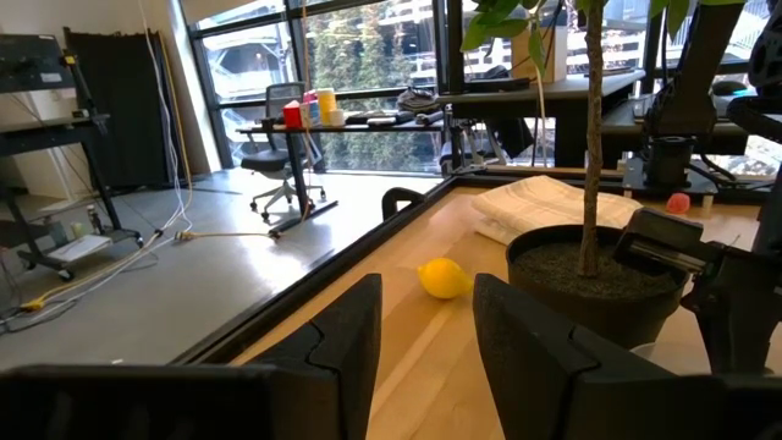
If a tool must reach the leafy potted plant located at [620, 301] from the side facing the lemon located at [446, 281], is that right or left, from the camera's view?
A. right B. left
B. left
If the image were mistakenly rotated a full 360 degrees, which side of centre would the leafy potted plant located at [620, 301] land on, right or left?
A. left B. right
B. right
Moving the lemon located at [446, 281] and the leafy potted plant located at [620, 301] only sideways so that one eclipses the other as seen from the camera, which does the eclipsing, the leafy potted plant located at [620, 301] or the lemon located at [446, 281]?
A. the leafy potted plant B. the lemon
A. the leafy potted plant
